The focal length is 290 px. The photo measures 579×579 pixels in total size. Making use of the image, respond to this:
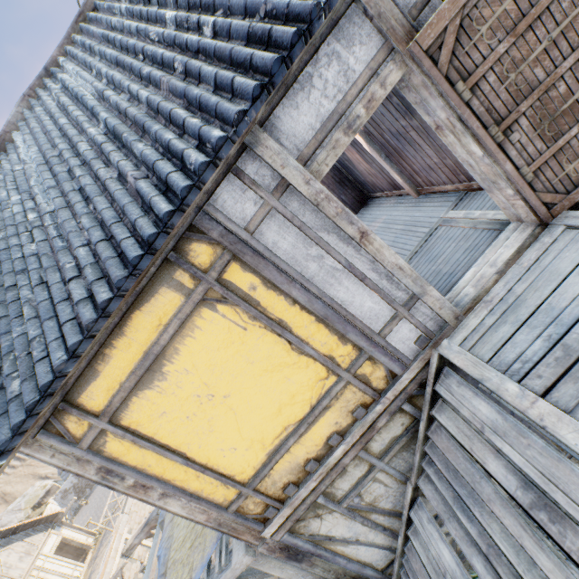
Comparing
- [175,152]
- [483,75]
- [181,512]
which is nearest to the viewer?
[175,152]

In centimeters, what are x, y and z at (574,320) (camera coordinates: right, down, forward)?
(224, 24, 227)

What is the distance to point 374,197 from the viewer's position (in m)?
7.71

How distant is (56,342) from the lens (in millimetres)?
2102

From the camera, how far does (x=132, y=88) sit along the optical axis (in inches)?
103

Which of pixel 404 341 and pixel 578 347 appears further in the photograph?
pixel 404 341

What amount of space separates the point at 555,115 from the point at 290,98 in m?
2.29

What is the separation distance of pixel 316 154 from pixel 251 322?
1646mm

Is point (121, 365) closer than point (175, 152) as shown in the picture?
No

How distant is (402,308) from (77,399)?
3.32 m

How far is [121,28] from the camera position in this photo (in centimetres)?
332

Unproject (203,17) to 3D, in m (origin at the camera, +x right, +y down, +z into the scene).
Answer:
(-0.69, -2.17, 2.31)

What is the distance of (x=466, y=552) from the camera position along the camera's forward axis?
2.74 m

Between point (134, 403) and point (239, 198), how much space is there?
7.34 feet

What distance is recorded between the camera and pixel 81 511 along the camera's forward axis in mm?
30812

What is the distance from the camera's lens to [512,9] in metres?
2.19

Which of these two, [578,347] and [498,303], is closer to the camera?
[578,347]

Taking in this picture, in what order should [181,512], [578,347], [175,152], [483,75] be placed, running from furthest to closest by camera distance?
[181,512]
[483,75]
[578,347]
[175,152]

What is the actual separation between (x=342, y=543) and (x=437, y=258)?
410 centimetres

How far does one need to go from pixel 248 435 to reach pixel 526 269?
333cm

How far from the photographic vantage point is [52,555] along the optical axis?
58.0ft

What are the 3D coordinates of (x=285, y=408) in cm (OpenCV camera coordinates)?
(-4, 130, 316)

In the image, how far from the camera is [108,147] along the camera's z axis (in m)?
2.54
